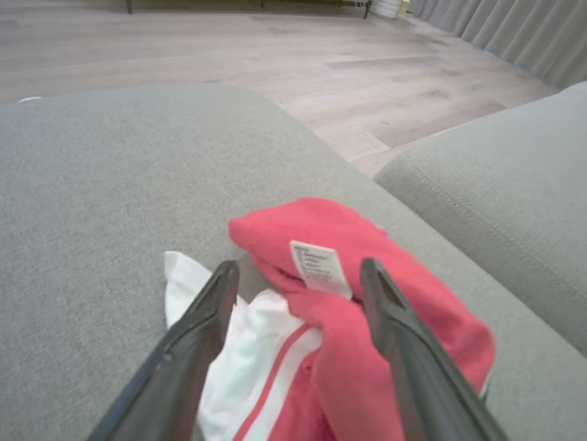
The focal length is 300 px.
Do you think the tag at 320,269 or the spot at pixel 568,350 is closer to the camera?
Going with the tag at 320,269.
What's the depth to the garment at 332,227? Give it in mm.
Depth: 157 mm.
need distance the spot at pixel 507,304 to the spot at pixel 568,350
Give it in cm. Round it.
They're about 6 cm apart.
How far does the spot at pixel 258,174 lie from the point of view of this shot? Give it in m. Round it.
It's about 0.28 m away.
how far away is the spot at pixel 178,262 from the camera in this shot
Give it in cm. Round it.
18 cm or so.
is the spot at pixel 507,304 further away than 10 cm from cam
yes
